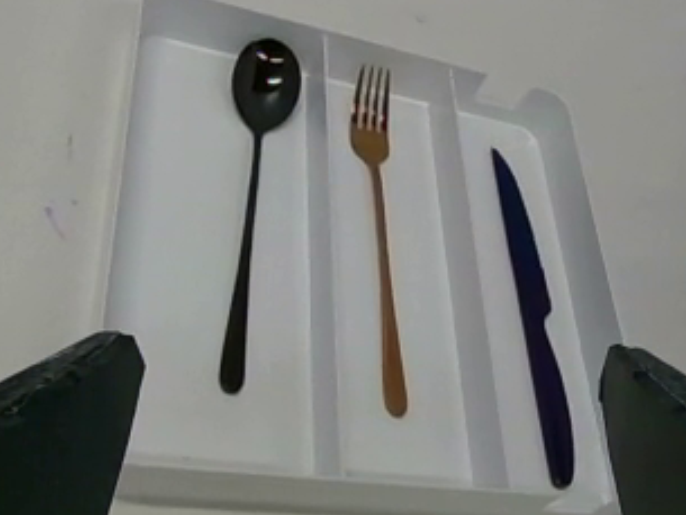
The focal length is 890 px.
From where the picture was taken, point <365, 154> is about 20 inches away.
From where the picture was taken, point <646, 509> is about 5 inches away.
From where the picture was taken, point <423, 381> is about 17 inches away.
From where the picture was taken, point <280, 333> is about 17 inches away.
